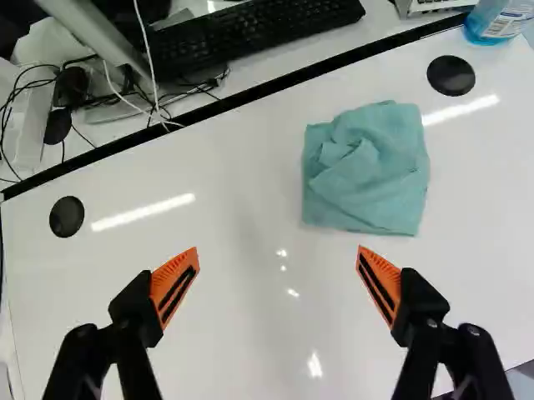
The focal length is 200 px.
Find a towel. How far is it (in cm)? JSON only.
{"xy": [365, 170], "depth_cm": 32.3}
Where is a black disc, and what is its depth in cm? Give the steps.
Position in the image: (450, 75)
Edges: (426, 75), (474, 75)
Span in pixels = 474 - 426 = 48 px
Real span ≈ 9.0 cm
Depth = focal length · real span / span in pixels = 200 · 9.0 / 48 = 37.5 cm
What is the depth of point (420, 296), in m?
0.110
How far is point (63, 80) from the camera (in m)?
0.405
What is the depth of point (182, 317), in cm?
35.9
